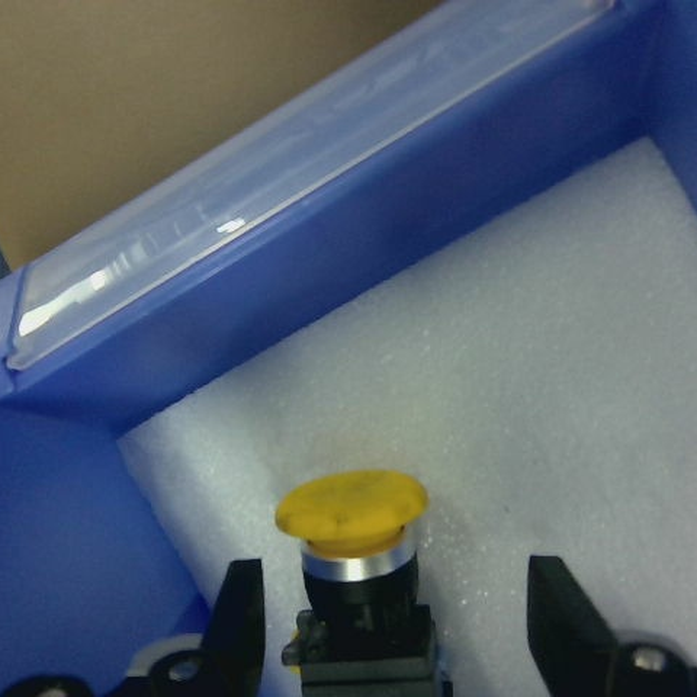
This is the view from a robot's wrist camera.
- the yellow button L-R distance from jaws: Left: 0.4 inches.
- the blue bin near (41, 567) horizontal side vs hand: Left.
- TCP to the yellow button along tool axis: 0.3 inches.
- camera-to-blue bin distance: 5.7 inches.
